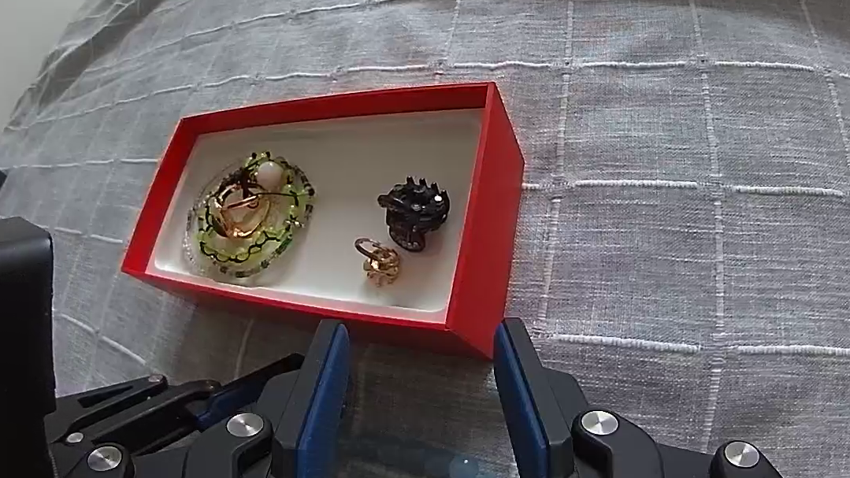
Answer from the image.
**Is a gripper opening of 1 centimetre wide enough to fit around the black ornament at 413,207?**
Nope.

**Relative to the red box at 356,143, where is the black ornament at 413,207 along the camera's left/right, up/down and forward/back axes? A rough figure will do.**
Right by 3 centimetres / down by 3 centimetres / back by 4 centimetres.

